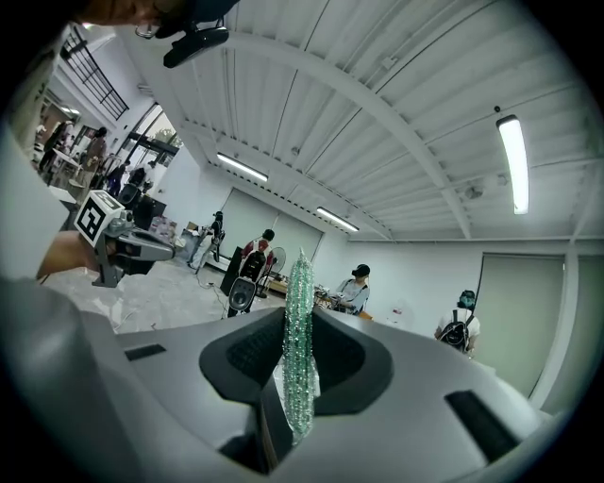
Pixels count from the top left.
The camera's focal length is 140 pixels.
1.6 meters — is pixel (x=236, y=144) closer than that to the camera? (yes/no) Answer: no
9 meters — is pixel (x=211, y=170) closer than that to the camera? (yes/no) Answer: yes
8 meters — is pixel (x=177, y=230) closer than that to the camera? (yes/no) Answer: yes
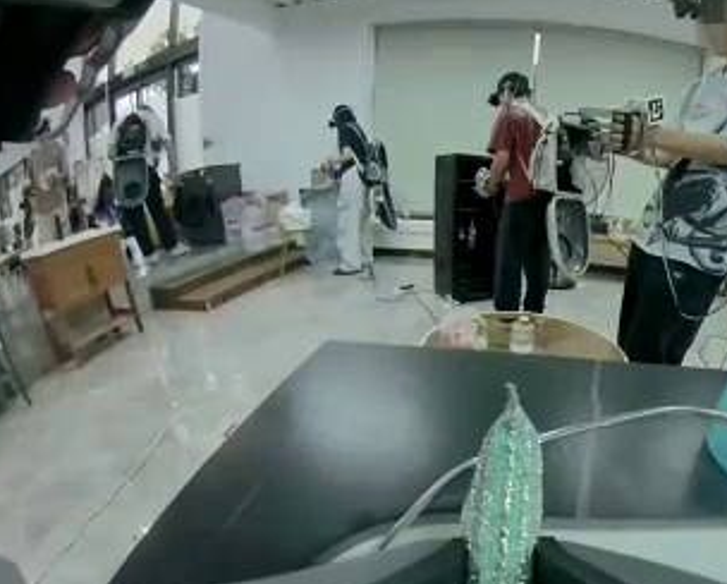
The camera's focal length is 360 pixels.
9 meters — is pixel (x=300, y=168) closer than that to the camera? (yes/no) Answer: yes
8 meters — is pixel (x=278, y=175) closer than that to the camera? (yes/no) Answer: yes
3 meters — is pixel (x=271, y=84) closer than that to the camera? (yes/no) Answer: no
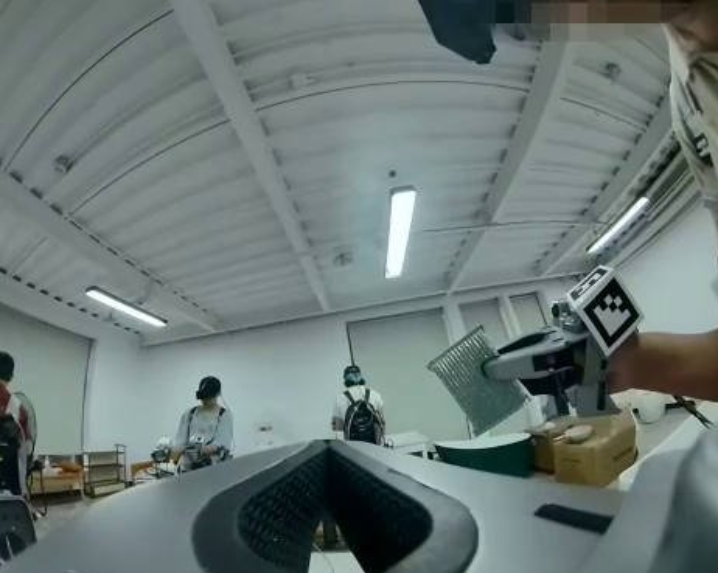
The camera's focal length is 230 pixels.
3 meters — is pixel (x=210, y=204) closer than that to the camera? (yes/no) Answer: yes
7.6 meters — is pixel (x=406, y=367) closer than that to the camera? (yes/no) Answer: yes
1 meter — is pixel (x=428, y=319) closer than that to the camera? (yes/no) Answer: no
